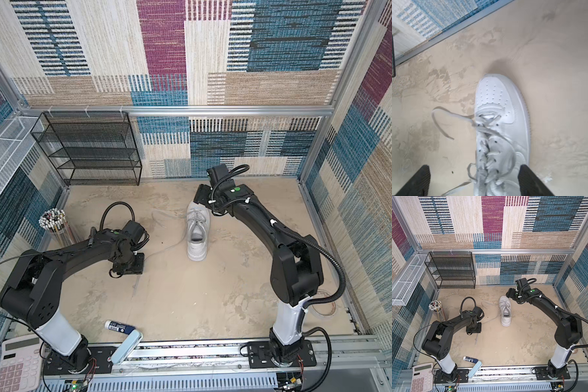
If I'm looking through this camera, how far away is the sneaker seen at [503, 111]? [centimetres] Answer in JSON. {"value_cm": 22}
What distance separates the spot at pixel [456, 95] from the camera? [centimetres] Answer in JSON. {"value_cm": 33}
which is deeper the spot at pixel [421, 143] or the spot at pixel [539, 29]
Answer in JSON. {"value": "spot at pixel [421, 143]"}
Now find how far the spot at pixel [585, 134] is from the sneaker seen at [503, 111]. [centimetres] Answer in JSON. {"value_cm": 14}
